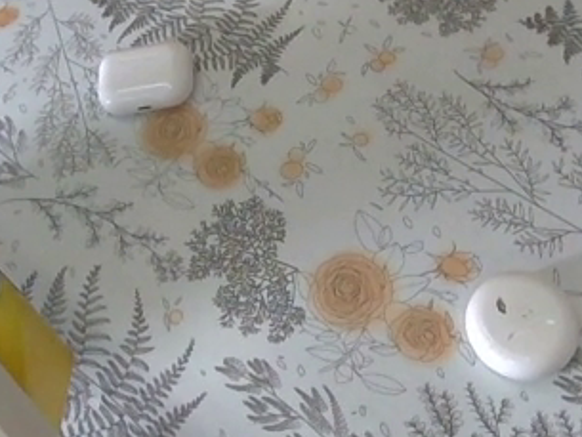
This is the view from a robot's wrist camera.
- Give the depth of pixel column 300, row 140 relative to the camera. I need it in cm. Roughly is fine.
- The camera depth at pixel column 300, row 140 is 43 centimetres.
- How far off is pixel column 124, row 86 from pixel column 336, row 96? I need it in cm. Roughly is fine.
- A straight line from pixel column 336, row 96 to pixel column 124, row 86 would be 13 centimetres long.
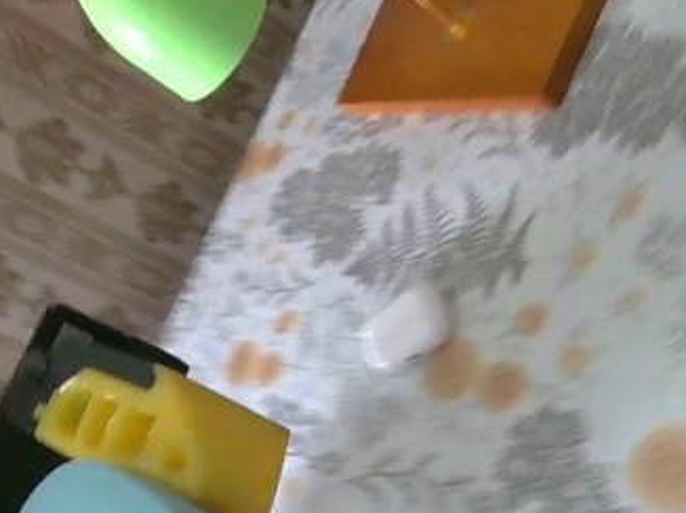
- Give the depth of pixel column 522, row 308 relative to the camera. I need it in cm. Roughly is fine.
- The camera depth at pixel column 522, row 308 is 48 centimetres.
- How far off is pixel column 472, row 85 from pixel column 411, row 427? I need it in cm. Roughly is fine.
- A straight line from pixel column 411, row 427 to pixel column 472, row 85 would be 23 centimetres long.
